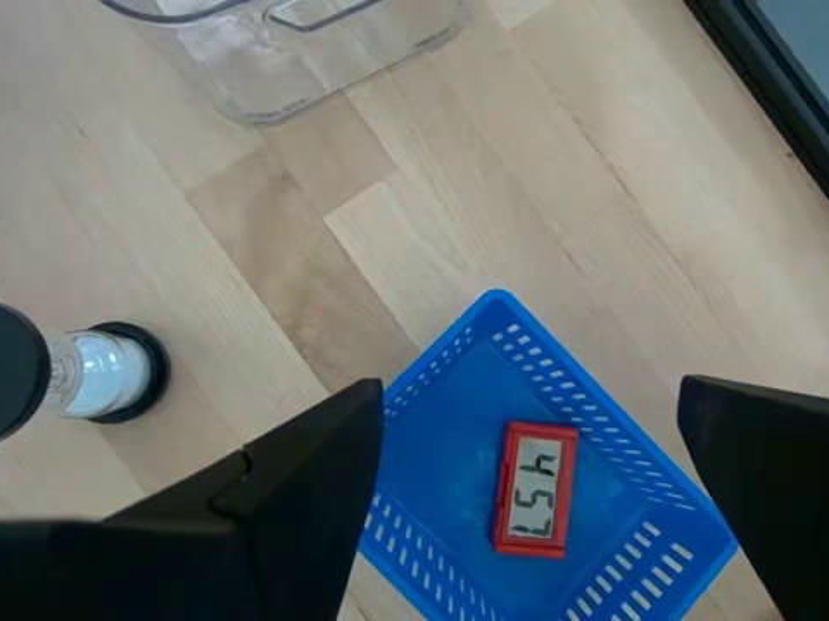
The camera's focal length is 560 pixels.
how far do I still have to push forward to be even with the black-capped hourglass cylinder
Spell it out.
Fifty-four millimetres.
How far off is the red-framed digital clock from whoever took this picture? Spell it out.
Two hundred seventy-two millimetres.
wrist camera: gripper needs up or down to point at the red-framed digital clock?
Down.
